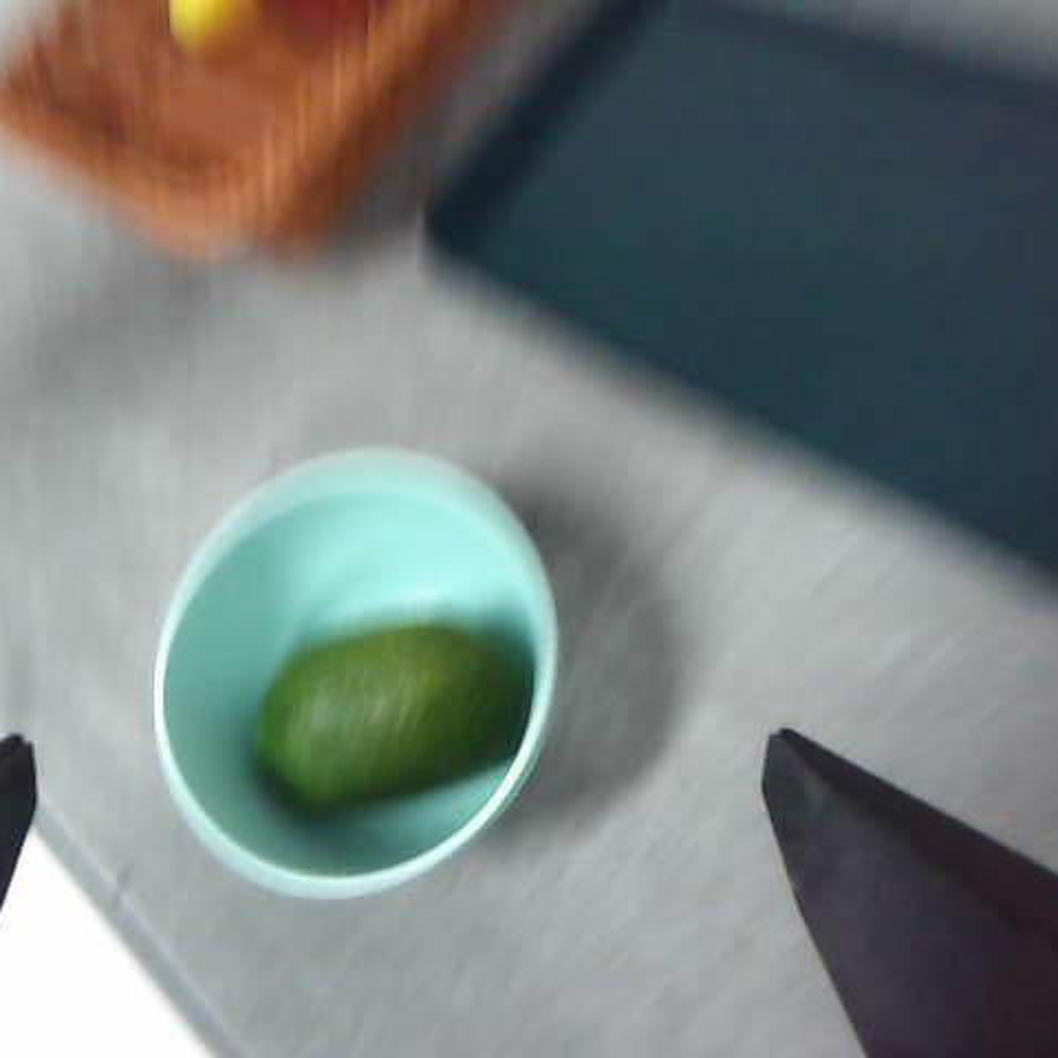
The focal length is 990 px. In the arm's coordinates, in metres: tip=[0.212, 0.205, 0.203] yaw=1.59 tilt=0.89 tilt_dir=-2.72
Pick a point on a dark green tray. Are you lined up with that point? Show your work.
Dark green tray: pixel (818, 221)
Spot straight below the gripper: (682, 884)
Gap right in the picture ≈ 0.065 m
Gap up in the picture ≈ 0.205 m
Picture right, in the arm's axes = (cos(yaw), sin(yaw)) = (cos(1.59), sin(1.59)) = (-0.019, 1.000)
Picture up, in the arm's axes = (-sin(yaw), cos(yaw)) = (-1.000, -0.019)
Move = gap right × picture right + gap up × picture up = 0.065 × (-0.019, 1.000) + 0.205 × (-1.000, -0.019) = (-0.206, 0.061) m
Goal = tip + move = (0.212, 0.205) + (-0.206, 0.061) = (0.006, 0.266) m
Distance to move = √((-0.206)² + 0.061²) = 0.215 m
Lined up (within 0.02 m)? 0.215 ≥ 0.02, so no
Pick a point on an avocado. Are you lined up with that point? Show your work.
Avocado: pixel (378, 715)
Spot straight below the gripper: (682, 884)
Gap right in the picture ≈ -0.068 m
Gap up in the picture ≈ 0.041 m
Picture right, in the arm's axes = (cos(yaw), sin(yaw)) = (cos(1.59), sin(1.59)) = (-0.019, 1.000)
Picture up, in the arm's axes = (-sin(yaw), cos(yaw)) = (-1.000, -0.019)
Move = gap right × picture right + gap up × picture up = -0.068 × (-0.019, 1.000) + 0.041 × (-1.000, -0.019) = (-0.040, -0.069) m
Goal = tip + move = (0.212, 0.205) + (-0.040, -0.069) = (0.172, 0.136) m
Distance to move = √((-0.040)² + (-0.069)²) = 0.080 m
Lined up (within 0.02 m)? 0.080 ≥ 0.02, so no
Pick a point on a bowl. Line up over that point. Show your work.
Bowl: pixel (369, 538)
Spot straight below the gripper: (682, 884)
Gap right in the picture ≈ -0.077 m
Gap up in the picture ≈ 0.099 m
Picture right, in the arm's axes = (cos(yaw), sin(yaw)) = (cos(1.59), sin(1.59)) = (-0.019, 1.000)
Picture up, in the arm's axes = (-sin(yaw), cos(yaw)) = (-1.000, -0.019)
Move = gap right × picture right + gap up × picture up = -0.077 × (-0.019, 1.000) + 0.099 × (-1.000, -0.019) = (-0.098, -0.079) m
Goal = tip + move = (0.212, 0.205) + (-0.098, -0.079) = (0.114, 0.126) m
Distance to move = √((-0.098)² + (-0.079)²) = 0.126 m
Lined up already (within 0.02 m)? 0.126 ≥ 0.02, so no
